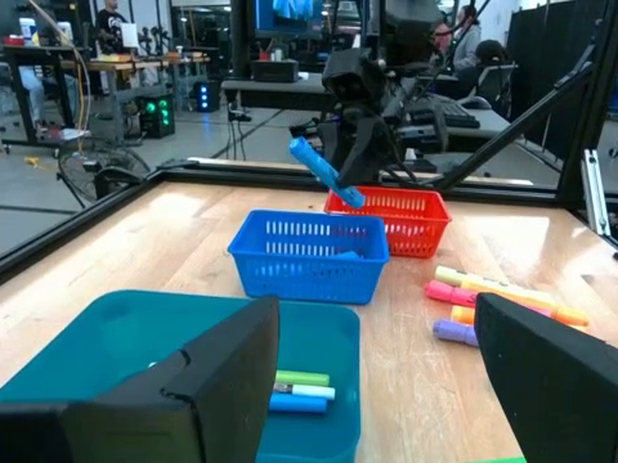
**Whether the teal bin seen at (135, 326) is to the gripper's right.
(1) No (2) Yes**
(1)

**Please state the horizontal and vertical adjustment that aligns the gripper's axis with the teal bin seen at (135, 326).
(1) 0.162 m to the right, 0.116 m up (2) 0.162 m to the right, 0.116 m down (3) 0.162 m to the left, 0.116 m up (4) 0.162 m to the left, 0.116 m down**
(4)

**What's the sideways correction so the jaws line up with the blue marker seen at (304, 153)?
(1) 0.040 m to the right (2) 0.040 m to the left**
(2)

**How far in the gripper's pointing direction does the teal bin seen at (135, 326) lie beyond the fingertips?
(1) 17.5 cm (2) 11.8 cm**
(1)

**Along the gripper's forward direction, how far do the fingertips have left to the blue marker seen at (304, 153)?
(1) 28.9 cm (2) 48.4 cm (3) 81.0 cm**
(1)

